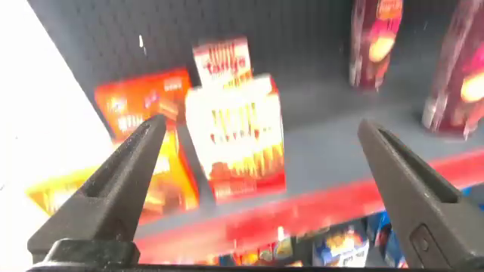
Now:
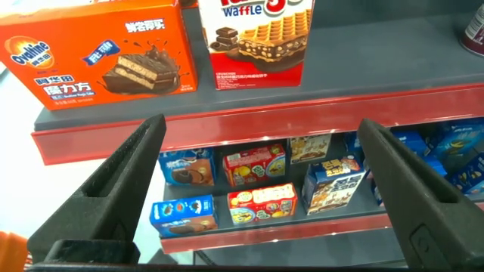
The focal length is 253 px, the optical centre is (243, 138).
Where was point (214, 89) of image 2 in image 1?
[214, 202]
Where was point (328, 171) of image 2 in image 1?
[332, 250]
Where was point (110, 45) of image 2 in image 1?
hidden
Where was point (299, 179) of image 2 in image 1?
[307, 258]
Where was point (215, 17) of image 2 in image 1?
[208, 155]
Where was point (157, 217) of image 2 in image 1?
out of view
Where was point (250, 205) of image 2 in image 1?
out of view
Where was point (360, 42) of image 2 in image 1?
[331, 139]
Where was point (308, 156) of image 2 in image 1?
[311, 233]
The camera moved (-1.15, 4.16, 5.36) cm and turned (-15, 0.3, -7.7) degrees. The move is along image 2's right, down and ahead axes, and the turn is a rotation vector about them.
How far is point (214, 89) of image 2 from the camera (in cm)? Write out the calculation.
In image 1: (214, 202)
Lens distortion: small
With the camera's turn undone = (214, 202) rotated by (15, -0.3, 7.7) degrees = (210, 130)
Disparity in y = 130 - 89 = 41 px
Pixels from centre = 130 - 138 = -8 px
Depth = (focal length × move down - pixels from centre × move ahead) / disparity = (253 × 4.16 - (-8) × 5.36) / 41 = (1052.48 - (-42.88)) / 41 = 1095.36 / 41 = 26.7 cm
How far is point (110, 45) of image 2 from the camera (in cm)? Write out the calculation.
In image 1: hidden, so can't triangulate
Estimated depth ≈ 21.0 cm
